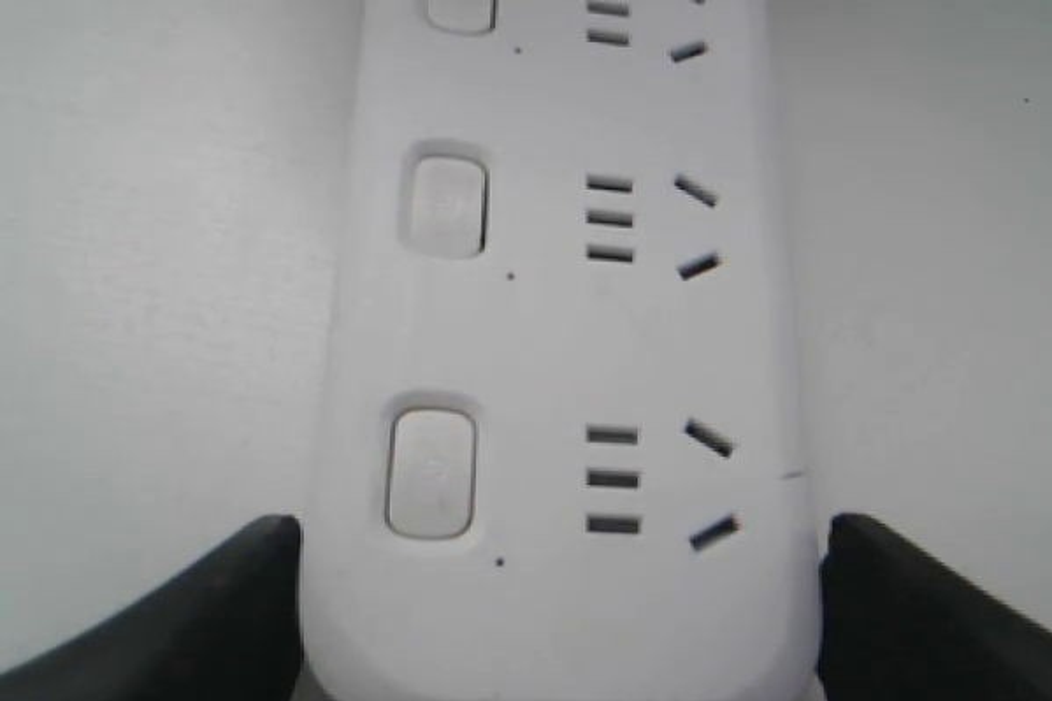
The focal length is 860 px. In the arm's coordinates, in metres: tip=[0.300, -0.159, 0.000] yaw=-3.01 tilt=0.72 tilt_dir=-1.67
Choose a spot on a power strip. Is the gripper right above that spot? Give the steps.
Power strip: at (559, 543)
Going straight down, the gripper lands at: (571, 612)
Offset right in the picture ≈ -0.004 m
Offset up in the picture ≈ 0.008 m
Picture right, in the arm's axes = (cos(yaw), sin(yaw)) = (cos(-3.01), sin(-3.01)) = (-0.991, -0.131)
Picture up, in the arm's axes = (-sin(yaw), cos(yaw)) = (0.131, -0.991)
Move = offset right × picture right + offset up × picture up = -0.004 × (-0.991, -0.131) + 0.008 × (0.131, -0.991) = (0.005, -0.007) m
Goal = tip + move = (0.300, -0.159) + (0.005, -0.007) = (0.305, -0.166) m
Length of the move = √(0.005² + (-0.007)²) = 0.009 m
Lined up (within 0.02 m)? 0.009 < 0.02, so yes
